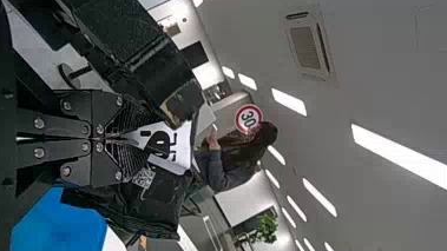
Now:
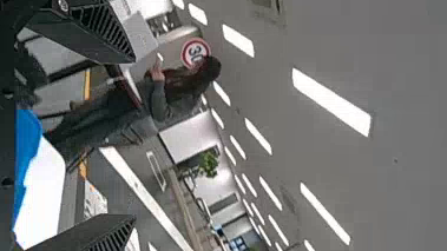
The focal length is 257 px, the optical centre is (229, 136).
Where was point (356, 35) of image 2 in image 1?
[424, 85]
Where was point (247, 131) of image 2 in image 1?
[306, 191]
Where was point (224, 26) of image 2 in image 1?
[274, 90]
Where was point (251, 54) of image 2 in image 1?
[304, 113]
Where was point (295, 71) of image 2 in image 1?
[355, 127]
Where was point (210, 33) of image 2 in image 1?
[260, 97]
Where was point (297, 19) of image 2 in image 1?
[350, 76]
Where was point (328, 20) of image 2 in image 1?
[386, 73]
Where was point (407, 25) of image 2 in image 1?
out of view
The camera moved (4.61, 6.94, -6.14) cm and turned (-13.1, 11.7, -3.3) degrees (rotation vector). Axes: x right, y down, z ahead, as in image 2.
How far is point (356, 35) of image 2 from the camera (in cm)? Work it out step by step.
Same point in image 1: (424, 85)
Lens distortion: small
Without the rotation = (424, 85) rotated by (13.1, -11.7, 3.3) degrees = (365, 40)
Disparity in x = 365 - 356 = 9 px, too small to triangulate
Depth by eye ≈ 213.5 cm
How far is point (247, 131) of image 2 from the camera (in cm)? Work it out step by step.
Same point in image 1: (306, 191)
Lens distortion: small
Without the rotation = (306, 191) rotated by (13.1, -11.7, 3.3) degrees = (249, 133)
Disparity in x = 249 - 247 = 2 px, too small to triangulate
Depth by eye ≈ 663.2 cm
